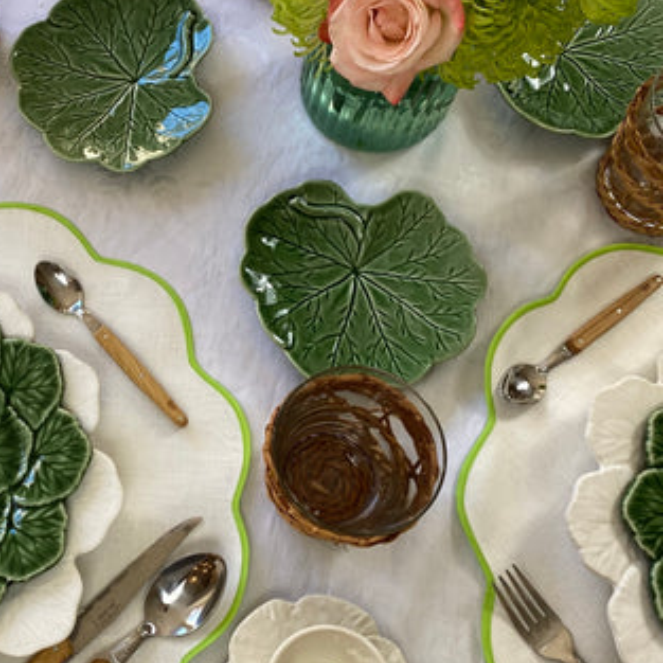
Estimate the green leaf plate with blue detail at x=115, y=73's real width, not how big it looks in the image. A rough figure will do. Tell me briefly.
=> Somewhere near 5 inches.
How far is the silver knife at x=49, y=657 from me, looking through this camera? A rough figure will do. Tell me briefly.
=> Roughly 32 inches from the viewpoint.
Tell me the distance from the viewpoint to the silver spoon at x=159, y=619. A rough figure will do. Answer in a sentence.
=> The camera is 32 inches from the silver spoon at x=159, y=619.
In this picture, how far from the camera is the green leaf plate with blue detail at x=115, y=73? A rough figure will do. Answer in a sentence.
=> It's about 37 inches away.
